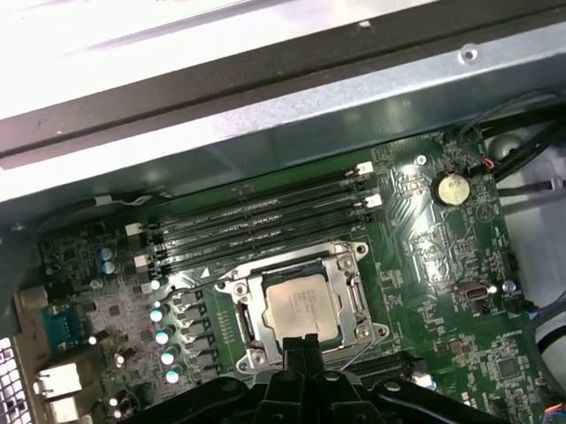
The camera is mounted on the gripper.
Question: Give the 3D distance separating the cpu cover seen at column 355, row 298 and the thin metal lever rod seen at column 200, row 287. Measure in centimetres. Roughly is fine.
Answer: 10 cm.

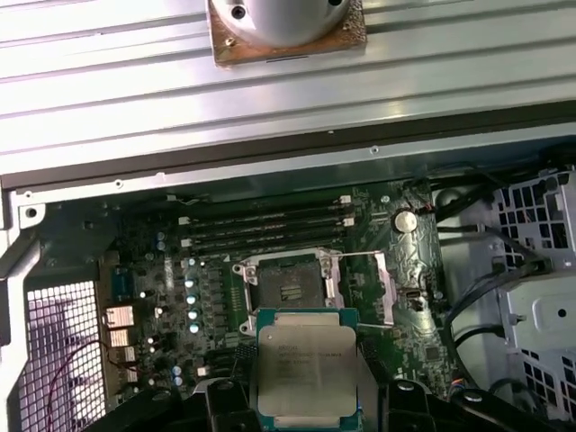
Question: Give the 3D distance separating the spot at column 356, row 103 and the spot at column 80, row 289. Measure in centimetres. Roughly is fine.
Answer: 30 cm.

